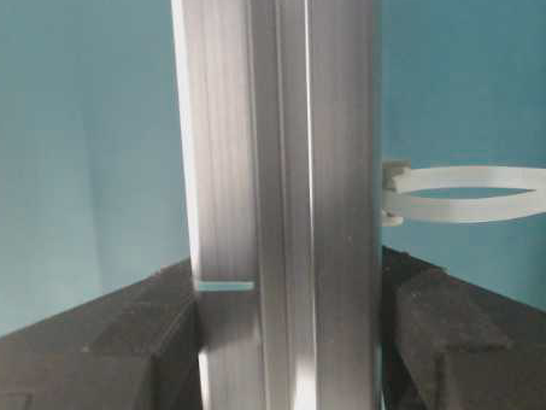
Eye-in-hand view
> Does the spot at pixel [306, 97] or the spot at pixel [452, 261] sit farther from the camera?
the spot at pixel [452, 261]
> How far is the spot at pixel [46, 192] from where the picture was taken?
21.3 in
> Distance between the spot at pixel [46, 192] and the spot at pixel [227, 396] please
17.6 in
